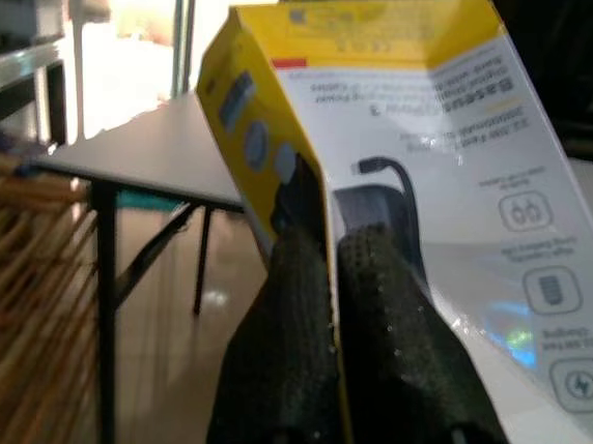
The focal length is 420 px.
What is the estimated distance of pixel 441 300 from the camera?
0.371 feet

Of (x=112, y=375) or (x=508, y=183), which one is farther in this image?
(x=112, y=375)

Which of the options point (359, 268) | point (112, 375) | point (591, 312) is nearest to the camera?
point (359, 268)

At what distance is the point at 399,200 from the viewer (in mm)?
121

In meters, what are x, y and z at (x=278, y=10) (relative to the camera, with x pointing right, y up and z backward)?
(-0.006, 0.068, -0.133)

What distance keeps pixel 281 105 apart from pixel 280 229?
31 millimetres

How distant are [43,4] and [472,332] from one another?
142.7cm

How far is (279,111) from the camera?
0.344ft

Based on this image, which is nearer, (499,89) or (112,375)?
(499,89)

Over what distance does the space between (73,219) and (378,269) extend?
3.048ft

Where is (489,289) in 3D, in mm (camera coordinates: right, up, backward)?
(53, -19, -115)

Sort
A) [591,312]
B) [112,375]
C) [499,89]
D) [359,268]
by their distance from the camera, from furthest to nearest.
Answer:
1. [112,375]
2. [499,89]
3. [591,312]
4. [359,268]

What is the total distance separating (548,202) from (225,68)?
3.99 inches

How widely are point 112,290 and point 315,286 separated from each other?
0.602 m

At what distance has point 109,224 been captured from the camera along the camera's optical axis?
530 mm

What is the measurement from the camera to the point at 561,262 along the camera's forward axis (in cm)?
11.1

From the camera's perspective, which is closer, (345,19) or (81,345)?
(345,19)

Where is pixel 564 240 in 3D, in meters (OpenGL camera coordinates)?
(0.073, -0.005, -0.112)

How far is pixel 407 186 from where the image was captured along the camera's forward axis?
0.405ft

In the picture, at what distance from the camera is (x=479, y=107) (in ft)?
0.434

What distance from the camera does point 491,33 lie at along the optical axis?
13.4cm

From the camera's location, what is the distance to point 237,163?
119 mm

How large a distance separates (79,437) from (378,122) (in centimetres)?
95.3
